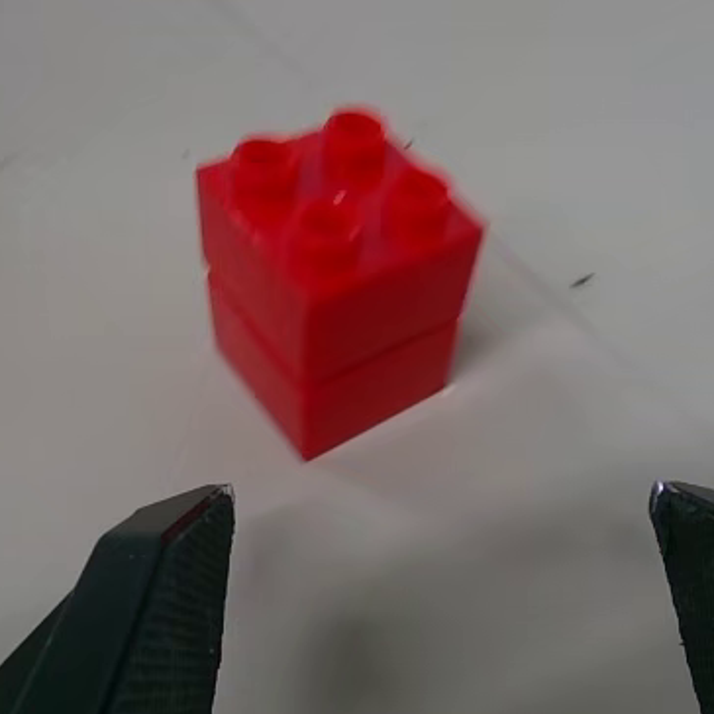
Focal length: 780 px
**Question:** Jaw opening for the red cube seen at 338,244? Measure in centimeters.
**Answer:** Approximately 4.1 centimetres

